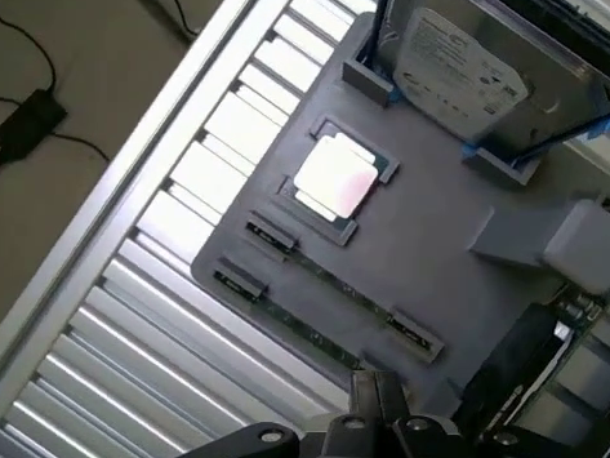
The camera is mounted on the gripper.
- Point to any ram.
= [335, 292]
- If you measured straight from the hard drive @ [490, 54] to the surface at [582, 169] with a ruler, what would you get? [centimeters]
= 15.8
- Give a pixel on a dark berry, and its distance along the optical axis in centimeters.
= dark berry not found
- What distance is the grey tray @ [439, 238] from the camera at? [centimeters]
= 32.3
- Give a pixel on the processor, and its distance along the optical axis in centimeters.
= [338, 177], 31.4 centimetres
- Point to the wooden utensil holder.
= not in frame
